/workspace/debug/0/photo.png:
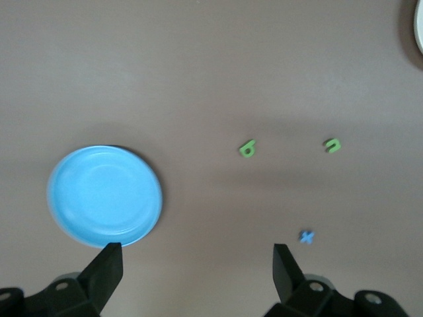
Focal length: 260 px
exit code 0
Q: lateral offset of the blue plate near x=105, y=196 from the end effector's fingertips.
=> 19.7 cm left
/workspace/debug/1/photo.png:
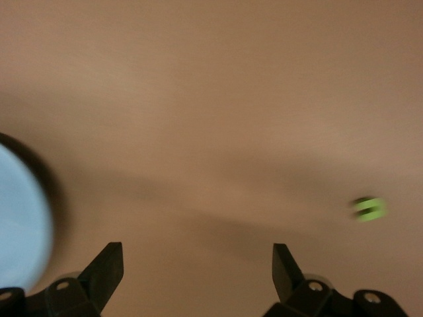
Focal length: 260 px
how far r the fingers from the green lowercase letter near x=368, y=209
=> 22.0 cm
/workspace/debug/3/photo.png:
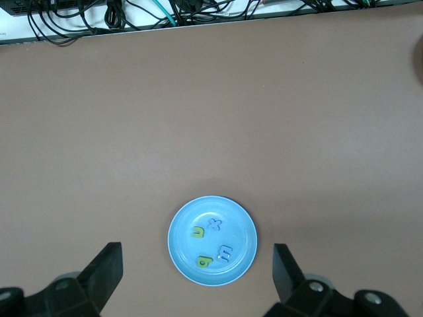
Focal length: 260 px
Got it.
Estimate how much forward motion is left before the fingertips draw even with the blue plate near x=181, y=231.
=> 41.5 cm
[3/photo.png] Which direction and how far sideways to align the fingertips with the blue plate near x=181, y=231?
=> 6.3 cm left
